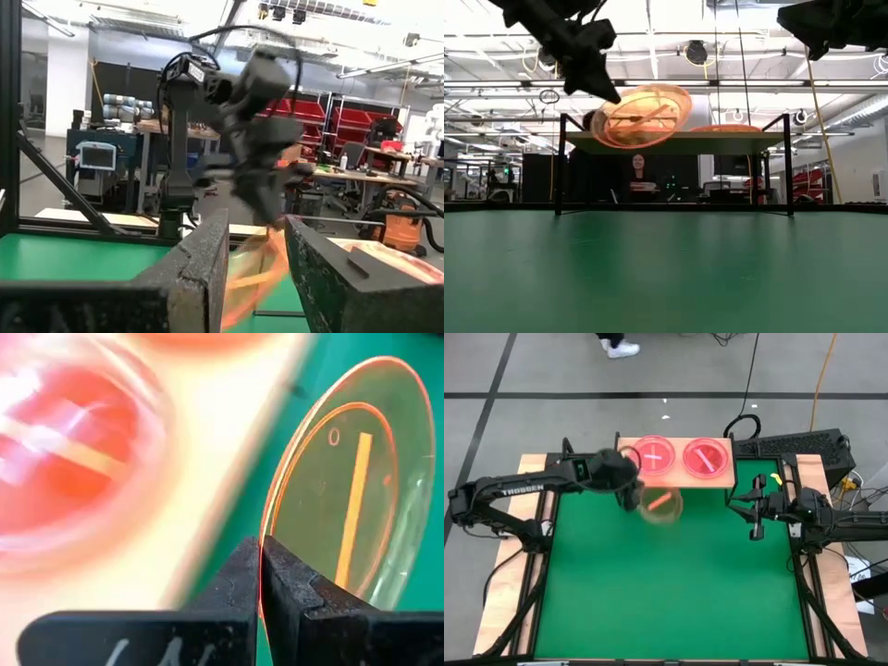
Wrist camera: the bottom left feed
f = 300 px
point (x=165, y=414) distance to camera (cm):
18
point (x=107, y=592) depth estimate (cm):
14
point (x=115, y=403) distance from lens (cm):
18
